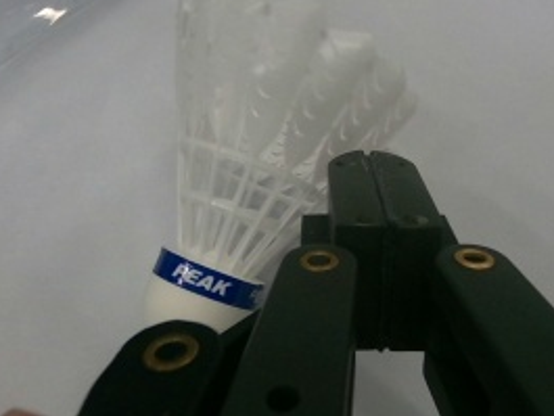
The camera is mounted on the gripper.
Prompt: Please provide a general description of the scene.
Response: A dark gripper with brass-coloured rings at its joints extends into the view from the bottom. Behind it, a white shuttlecock with a printed band around its base lies against a plain, pale grey surface.

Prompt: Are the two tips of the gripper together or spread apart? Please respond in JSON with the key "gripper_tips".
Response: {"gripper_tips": "together"}

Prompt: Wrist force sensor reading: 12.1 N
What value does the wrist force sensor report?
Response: 12.1 N

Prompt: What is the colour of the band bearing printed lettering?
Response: The band is blue.

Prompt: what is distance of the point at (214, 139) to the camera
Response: I'd say 128 millimeters.

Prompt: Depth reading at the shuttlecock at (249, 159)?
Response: Depth: 121 millimeters.

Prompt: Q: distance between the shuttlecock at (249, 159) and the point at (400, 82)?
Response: About 61 millimeters.

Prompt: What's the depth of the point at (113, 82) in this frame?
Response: 170 millimeters, roughly.

